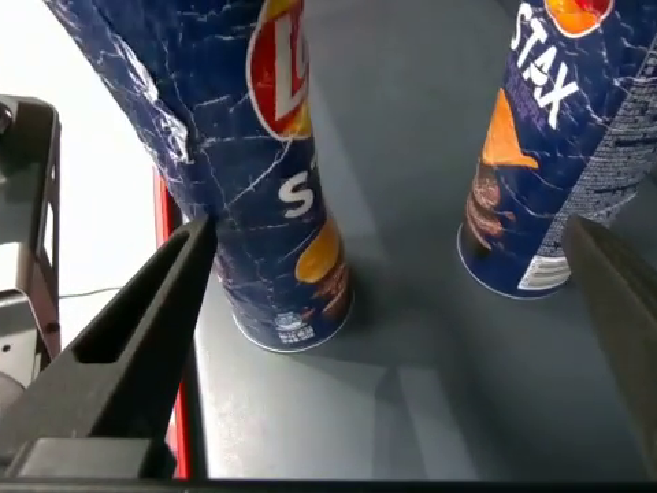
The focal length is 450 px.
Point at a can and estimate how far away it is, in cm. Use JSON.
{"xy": [617, 62], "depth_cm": 11.9}
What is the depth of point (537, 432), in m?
0.205
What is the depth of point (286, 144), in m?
0.113
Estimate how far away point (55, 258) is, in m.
0.439
